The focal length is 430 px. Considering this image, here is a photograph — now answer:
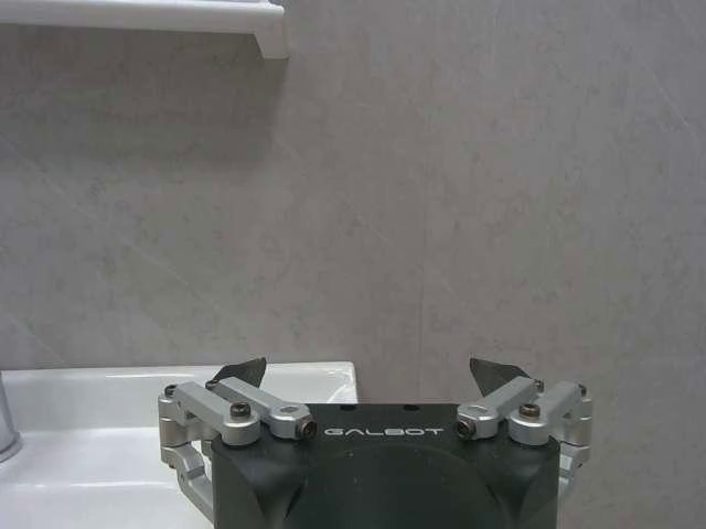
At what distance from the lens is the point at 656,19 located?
513 mm

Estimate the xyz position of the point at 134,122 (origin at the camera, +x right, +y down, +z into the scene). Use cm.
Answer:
(-24.0, -16.4, 48.3)

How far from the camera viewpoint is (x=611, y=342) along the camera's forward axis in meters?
0.595

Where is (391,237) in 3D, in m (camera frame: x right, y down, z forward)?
(0.054, -0.038, 0.539)

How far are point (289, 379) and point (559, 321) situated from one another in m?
0.369

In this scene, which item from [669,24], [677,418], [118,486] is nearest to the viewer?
[118,486]

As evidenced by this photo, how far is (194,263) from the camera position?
52.1cm

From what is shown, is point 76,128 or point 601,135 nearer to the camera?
point 76,128

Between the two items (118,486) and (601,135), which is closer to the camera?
(118,486)

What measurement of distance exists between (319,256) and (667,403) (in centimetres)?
55.3

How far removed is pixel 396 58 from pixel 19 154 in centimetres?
44.0

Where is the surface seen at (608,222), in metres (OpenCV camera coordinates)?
(0.342, -0.060, 0.559)

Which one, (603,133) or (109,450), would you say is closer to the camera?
(109,450)

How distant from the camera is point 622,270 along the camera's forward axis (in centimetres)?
57.5

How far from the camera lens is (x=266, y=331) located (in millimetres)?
547

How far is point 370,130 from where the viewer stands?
510 millimetres

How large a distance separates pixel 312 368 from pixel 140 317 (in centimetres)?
22.1

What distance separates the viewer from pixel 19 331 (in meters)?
0.517

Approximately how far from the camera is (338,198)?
0.523m

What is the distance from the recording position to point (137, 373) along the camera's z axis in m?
0.523

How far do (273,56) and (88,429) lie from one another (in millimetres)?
491

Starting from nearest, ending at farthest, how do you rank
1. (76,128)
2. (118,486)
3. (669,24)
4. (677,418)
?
(118,486) → (76,128) → (669,24) → (677,418)

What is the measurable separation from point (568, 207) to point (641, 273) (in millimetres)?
145
